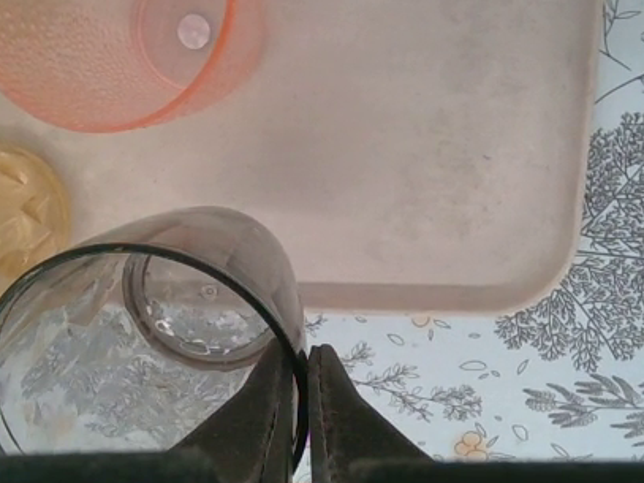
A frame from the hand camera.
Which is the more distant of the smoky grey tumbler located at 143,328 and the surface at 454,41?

surface at 454,41

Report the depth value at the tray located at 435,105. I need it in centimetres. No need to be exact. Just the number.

25

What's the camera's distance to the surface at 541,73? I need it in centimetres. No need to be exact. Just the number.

24

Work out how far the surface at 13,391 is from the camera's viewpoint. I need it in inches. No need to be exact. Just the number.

6

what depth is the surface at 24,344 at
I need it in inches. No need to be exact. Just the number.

6

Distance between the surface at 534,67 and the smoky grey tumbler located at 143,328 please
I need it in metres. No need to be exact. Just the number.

0.17

